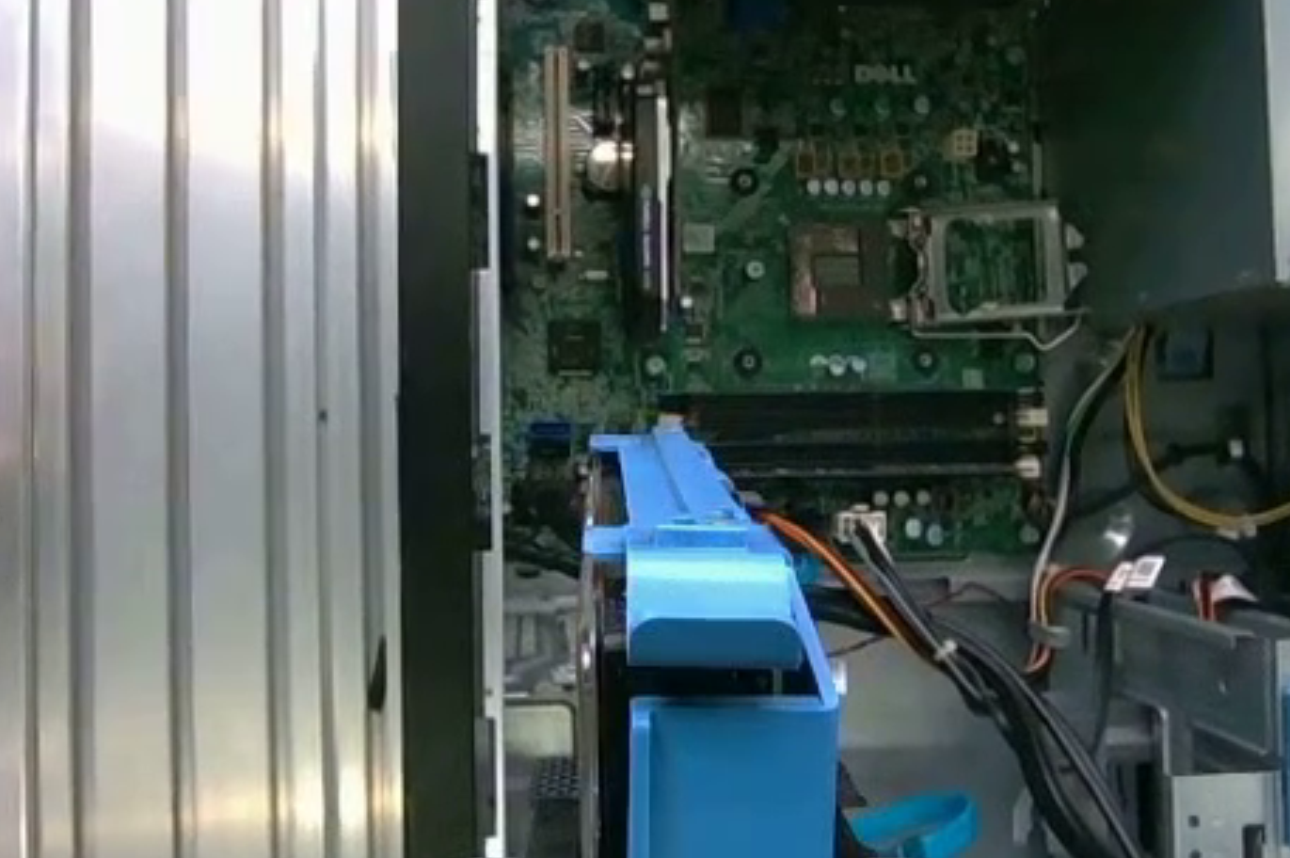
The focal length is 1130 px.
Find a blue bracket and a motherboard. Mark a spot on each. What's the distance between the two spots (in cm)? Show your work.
Blue bracket: pixel (732, 774), depth ≈ 10.8 cm
Motherboard: pixel (780, 227), depth ≈ 46.5 cm
Gap in the image plane ≈ 11.7 cm
Depth gap = 46.5 - 10.8 = 35.7 cm
Total distance = √(gap in the image plane² + depth gap²) = √(11.7² + 35.7²) = 37.6 cm
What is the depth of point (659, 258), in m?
0.390
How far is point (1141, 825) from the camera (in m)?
0.440
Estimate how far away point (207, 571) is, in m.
0.461
